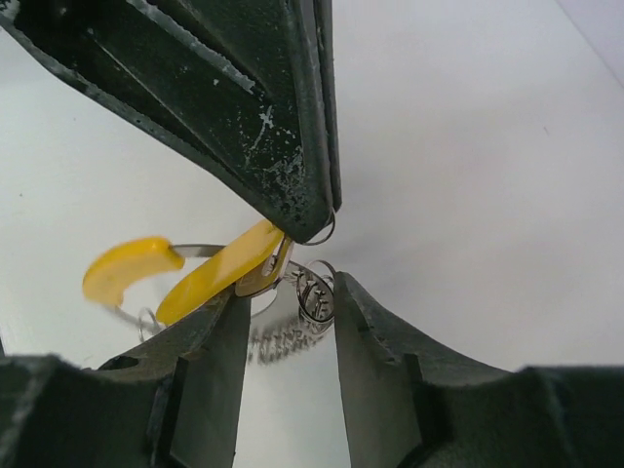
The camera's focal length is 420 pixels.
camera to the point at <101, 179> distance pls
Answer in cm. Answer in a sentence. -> The depth of the point at <101, 179> is 29.1 cm.
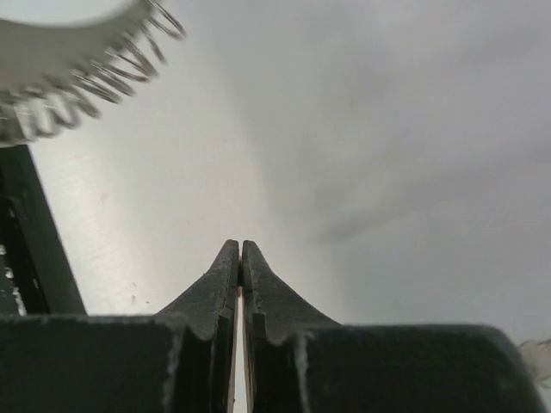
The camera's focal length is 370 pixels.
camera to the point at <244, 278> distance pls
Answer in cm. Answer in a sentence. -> The depth of the point at <244, 278> is 10.5 cm.
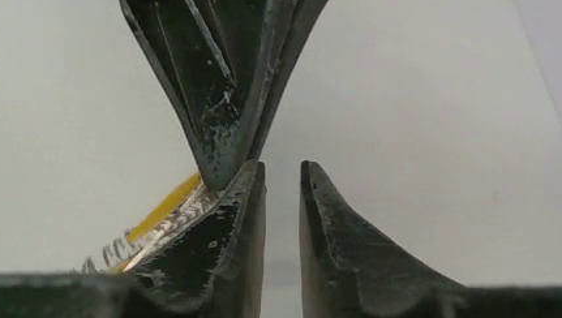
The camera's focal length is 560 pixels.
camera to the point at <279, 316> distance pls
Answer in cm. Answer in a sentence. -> The depth of the point at <279, 316> is 42.5 cm.
